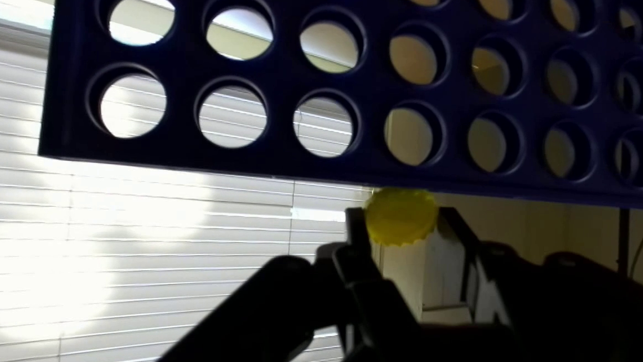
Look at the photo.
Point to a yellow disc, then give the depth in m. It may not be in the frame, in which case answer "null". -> <400, 217>, 0.161 meters
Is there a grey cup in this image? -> No.
